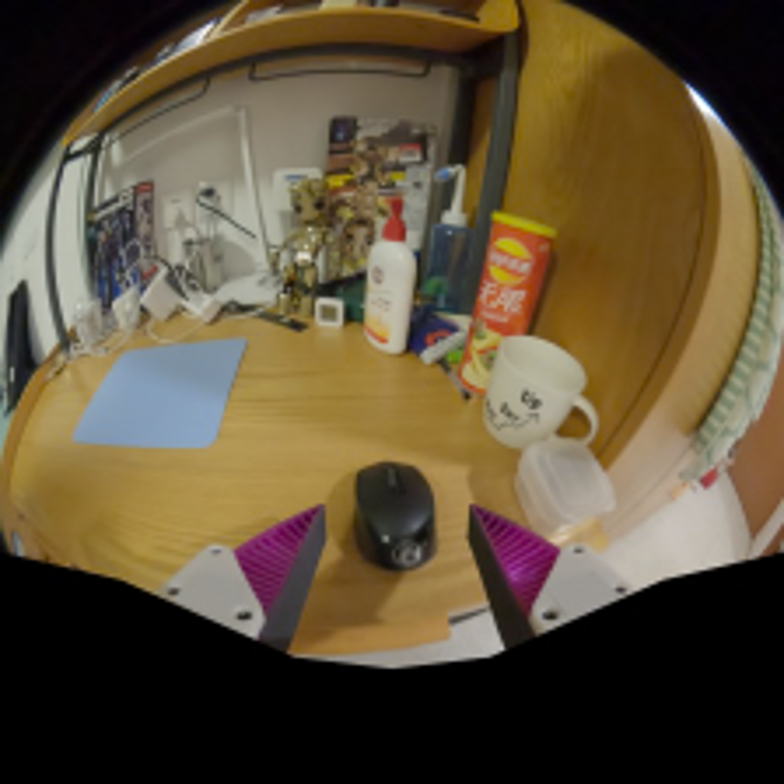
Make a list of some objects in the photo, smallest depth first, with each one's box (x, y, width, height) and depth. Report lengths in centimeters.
1. black computer mouse: [354, 462, 84, 108]; 19.2 cm
2. clear plastic container: [514, 438, 102, 98]; 21.2 cm
3. white mug: [483, 336, 115, 112]; 24.5 cm
4. red chip canister: [458, 214, 98, 182]; 25.1 cm
5. blue mouse pad: [74, 340, 174, 108]; 30.6 cm
6. white lotion bottle: [364, 200, 52, 154]; 33.9 cm
7. gold robot figurine: [270, 178, 62, 137]; 41.4 cm
8. blue pump bottle: [420, 164, 52, 148]; 42.8 cm
9. white power adapter: [182, 294, 38, 28]; 42.9 cm
10. white power adapter: [140, 270, 42, 52]; 43.7 cm
11. small white digital clock: [315, 298, 28, 28]; 45.1 cm

